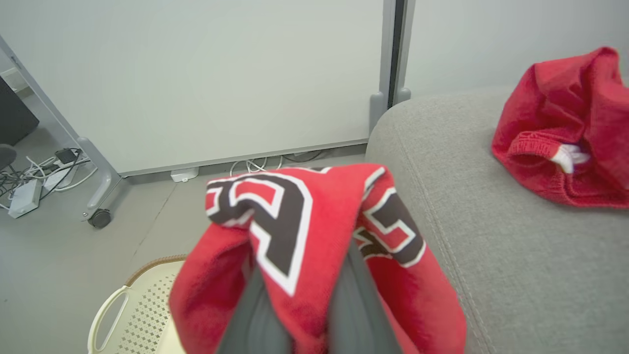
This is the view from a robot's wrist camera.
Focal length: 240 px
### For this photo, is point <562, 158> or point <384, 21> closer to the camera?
Point <562, 158> is nearer the lens.

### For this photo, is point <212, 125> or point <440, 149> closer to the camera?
Point <440, 149> is nearer the lens.

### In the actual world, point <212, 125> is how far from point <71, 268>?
They're about 23.5 inches apart.

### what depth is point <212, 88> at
It's roughly 26.7 inches from the lens.

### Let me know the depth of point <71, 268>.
I'd say 26.7 inches.

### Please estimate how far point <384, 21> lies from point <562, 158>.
Estimated: 21.2 inches.

